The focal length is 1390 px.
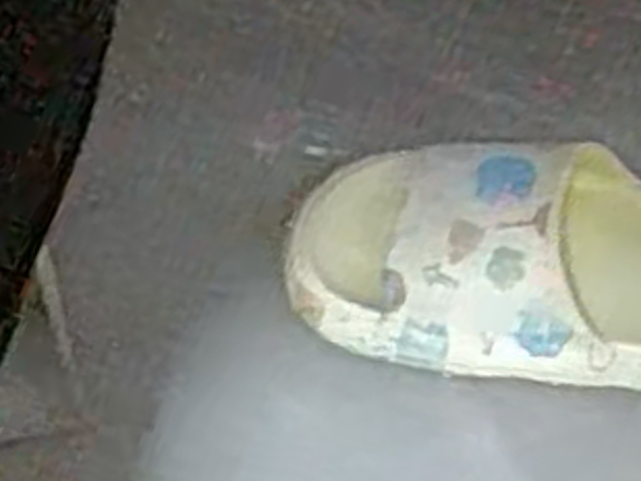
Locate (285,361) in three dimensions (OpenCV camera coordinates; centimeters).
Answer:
(-1.6, 5.5, 62.6)

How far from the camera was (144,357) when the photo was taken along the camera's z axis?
0.61 m

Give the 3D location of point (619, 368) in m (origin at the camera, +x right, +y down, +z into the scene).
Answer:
(0.130, 0.056, 0.611)

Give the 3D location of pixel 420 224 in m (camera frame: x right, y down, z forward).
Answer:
(0.043, -0.006, 0.612)

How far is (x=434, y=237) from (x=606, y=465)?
0.12m

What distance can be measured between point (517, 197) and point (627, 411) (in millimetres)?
109

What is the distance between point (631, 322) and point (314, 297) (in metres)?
0.14

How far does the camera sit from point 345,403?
0.62m

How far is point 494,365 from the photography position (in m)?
0.62

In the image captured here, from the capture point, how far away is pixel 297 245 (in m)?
0.63

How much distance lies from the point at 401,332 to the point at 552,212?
8.5 cm

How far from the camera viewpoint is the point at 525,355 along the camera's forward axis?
608mm

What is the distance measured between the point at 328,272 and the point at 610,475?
0.499ft

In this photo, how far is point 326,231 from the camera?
627mm

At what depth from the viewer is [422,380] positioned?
0.63 m

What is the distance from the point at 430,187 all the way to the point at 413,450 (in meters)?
0.12

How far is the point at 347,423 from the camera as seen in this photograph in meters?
0.61

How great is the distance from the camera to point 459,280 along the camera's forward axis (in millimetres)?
597
